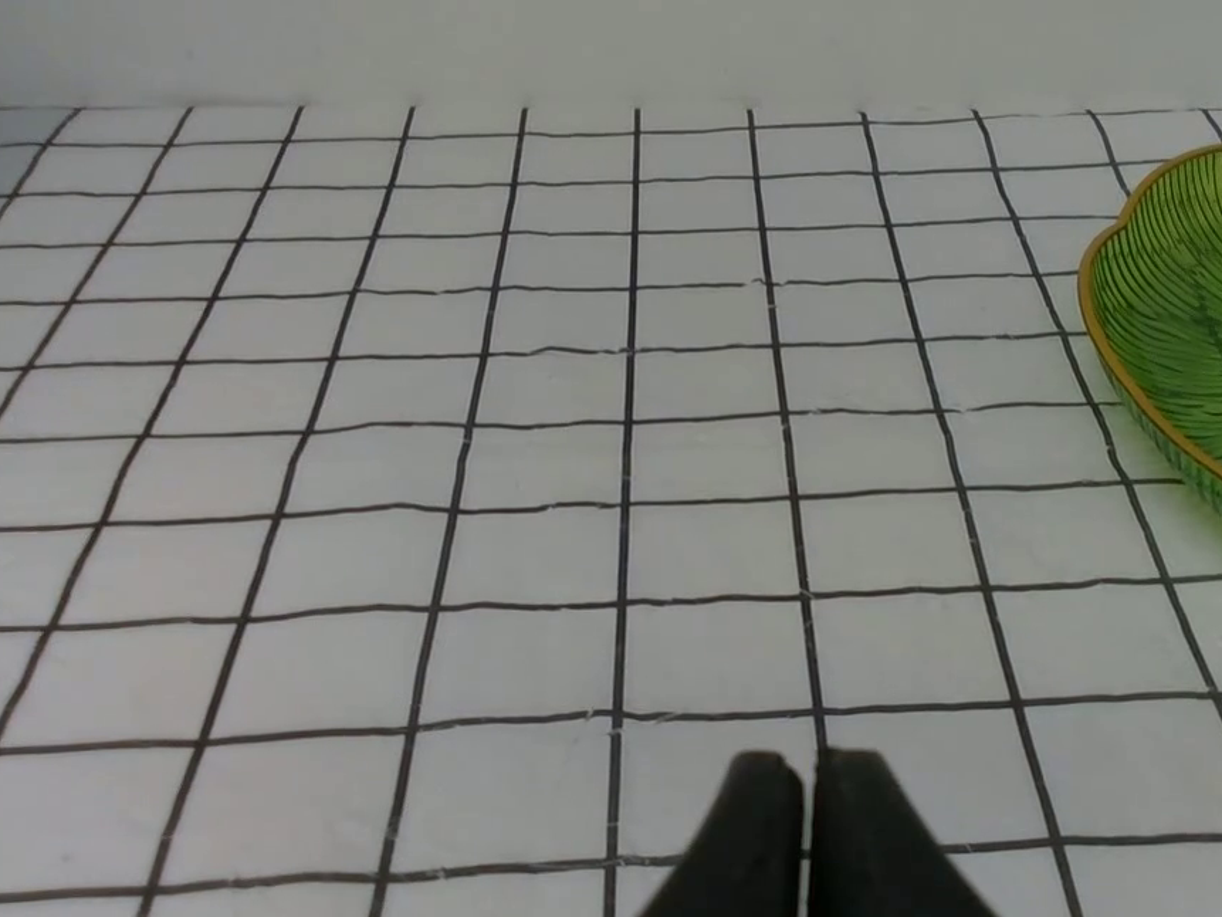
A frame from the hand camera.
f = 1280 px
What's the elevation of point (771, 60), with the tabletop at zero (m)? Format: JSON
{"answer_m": 0.020}
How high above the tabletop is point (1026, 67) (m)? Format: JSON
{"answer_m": 0.017}
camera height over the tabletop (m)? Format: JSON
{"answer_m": 0.232}
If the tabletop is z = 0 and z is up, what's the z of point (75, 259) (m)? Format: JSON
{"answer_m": 0.000}
